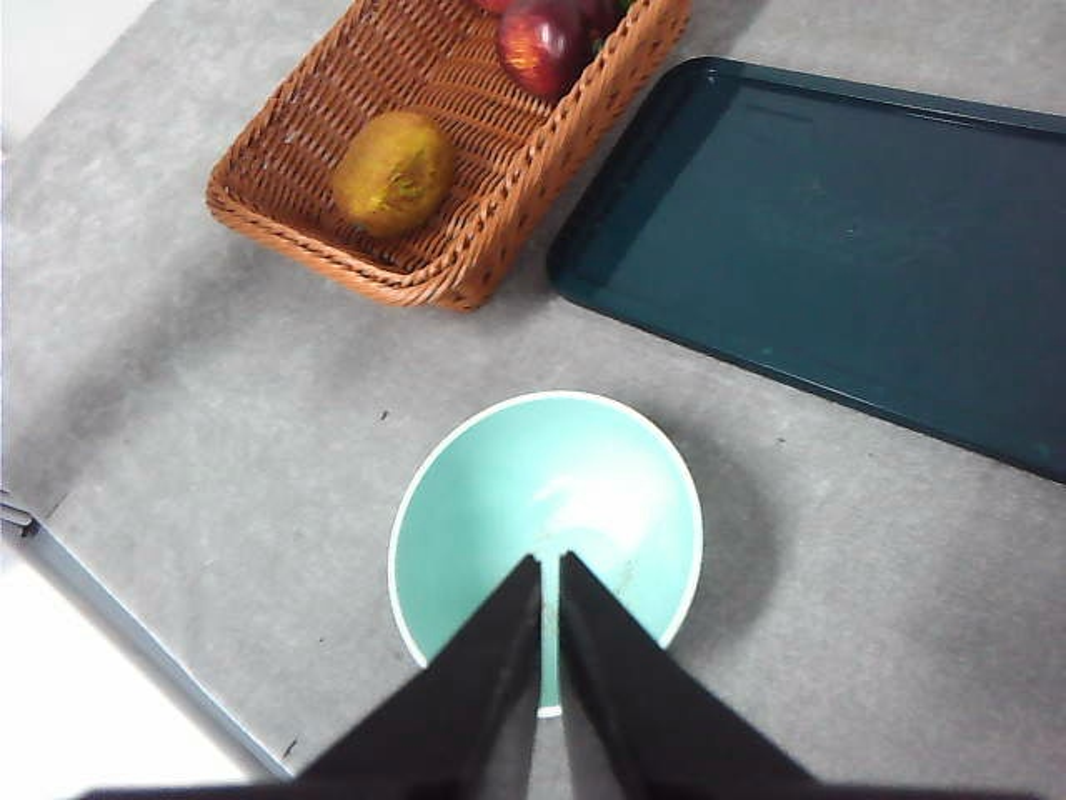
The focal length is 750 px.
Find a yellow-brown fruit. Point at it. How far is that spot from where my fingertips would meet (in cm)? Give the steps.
Where the fingertips would meet: at (552, 578), depth ≈ 12.3 cm
Yellow-brown fruit: at (395, 170), depth ≈ 38.9 cm
Ahead = object depth − fingertip depth = 38.9 − 12.3 = 26.6 cm
Right of the fingertips ≈ -7.9 cm
Down from the fingertips ≈ -14.7 cm
Straight-line distance = √(ahead² + right² + down²) = √(26.6² + (-7.9)² + (-14.7)²) = 31.4 cm
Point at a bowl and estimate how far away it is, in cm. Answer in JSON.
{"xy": [547, 534], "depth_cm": 32.9}
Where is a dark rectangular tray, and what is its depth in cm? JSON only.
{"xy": [831, 234], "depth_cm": 34.8}
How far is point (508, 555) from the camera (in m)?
0.32
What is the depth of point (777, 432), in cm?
31.9
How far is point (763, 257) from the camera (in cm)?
35.5
